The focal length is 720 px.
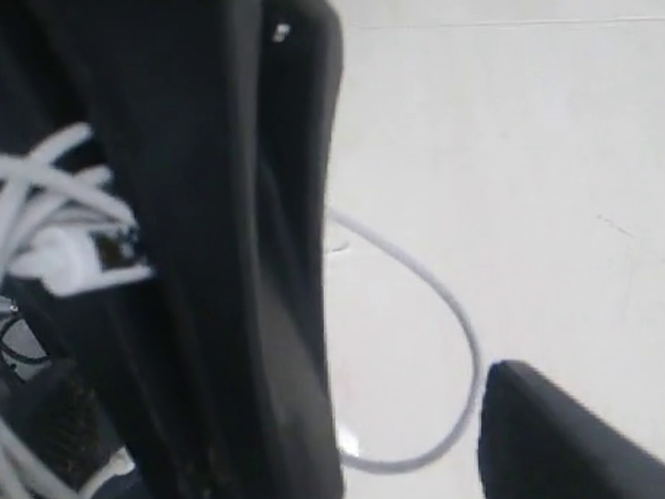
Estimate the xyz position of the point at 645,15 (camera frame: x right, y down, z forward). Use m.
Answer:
(0.299, -0.225, 0.706)

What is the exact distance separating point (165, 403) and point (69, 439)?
16 mm

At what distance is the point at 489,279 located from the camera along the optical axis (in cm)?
51.2

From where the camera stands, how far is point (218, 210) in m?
0.09

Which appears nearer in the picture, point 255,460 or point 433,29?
point 255,460

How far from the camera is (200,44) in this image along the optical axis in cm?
9.0

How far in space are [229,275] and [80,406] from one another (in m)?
0.04

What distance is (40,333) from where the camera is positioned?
16.74 inches

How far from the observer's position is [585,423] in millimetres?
99

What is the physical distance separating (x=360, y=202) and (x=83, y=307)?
1.558 ft

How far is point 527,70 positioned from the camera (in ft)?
2.17

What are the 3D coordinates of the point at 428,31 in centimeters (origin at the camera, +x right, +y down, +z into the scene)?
(9.4, -21.6, 71.0)

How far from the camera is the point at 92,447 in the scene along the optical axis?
11.7 centimetres

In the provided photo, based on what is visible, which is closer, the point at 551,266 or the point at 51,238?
the point at 51,238

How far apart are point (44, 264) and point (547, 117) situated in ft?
1.91

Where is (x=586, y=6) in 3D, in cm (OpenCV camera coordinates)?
(25.0, -24.0, 72.0)

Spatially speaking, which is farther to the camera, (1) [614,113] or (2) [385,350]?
(1) [614,113]

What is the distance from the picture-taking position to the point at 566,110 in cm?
62.2

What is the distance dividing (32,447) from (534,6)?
0.73 meters

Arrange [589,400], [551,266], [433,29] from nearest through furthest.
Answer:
[589,400], [551,266], [433,29]

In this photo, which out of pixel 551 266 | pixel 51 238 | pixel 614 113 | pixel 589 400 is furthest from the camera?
pixel 614 113

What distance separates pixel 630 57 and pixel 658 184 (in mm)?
161

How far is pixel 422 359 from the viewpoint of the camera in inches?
18.65
